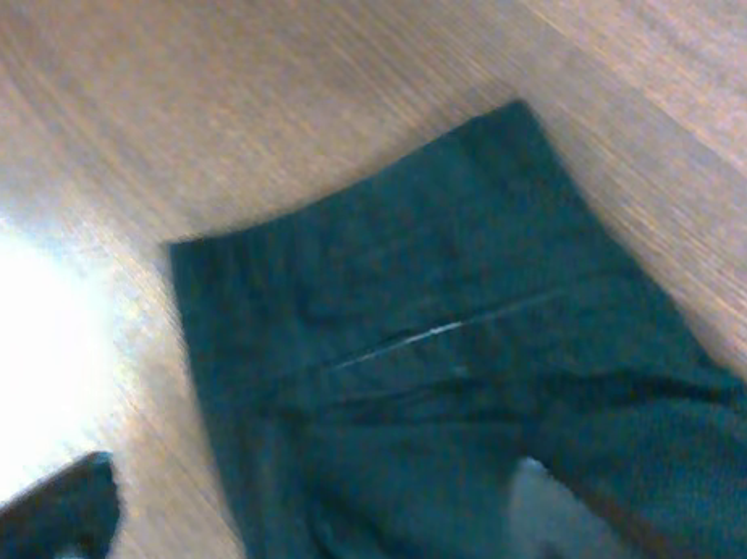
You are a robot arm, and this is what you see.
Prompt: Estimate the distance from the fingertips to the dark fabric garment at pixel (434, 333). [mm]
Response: 211 mm

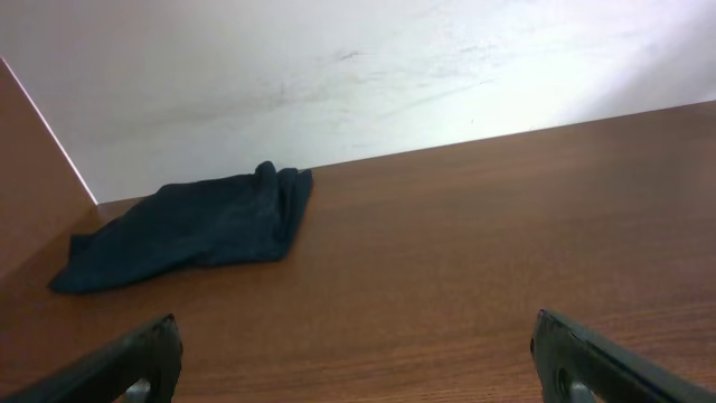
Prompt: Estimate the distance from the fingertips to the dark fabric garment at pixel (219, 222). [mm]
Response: 417 mm

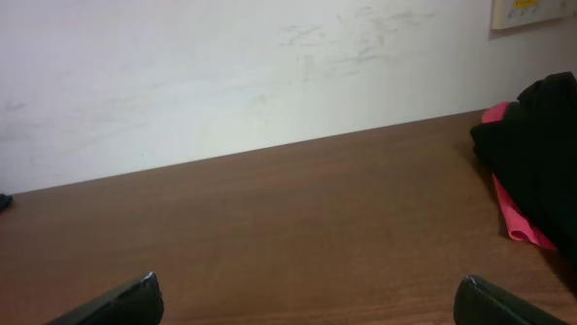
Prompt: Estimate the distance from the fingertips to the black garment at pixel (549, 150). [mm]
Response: 401 mm

